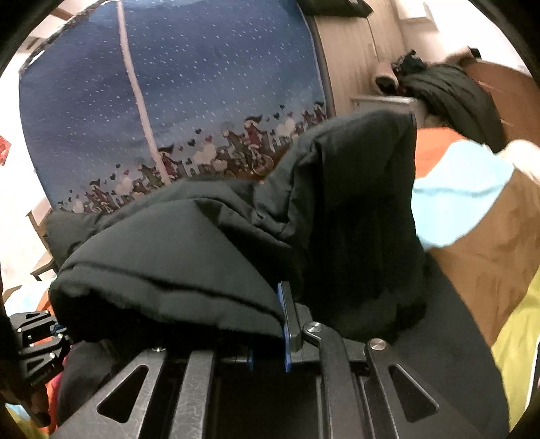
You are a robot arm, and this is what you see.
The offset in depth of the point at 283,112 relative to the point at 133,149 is 4.9in.
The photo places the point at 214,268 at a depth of 3.2in.
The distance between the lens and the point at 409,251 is 5.9in.
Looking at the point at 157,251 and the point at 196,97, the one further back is the point at 196,97.
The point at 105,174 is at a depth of 26.2in.
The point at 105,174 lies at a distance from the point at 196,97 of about 19.7in.
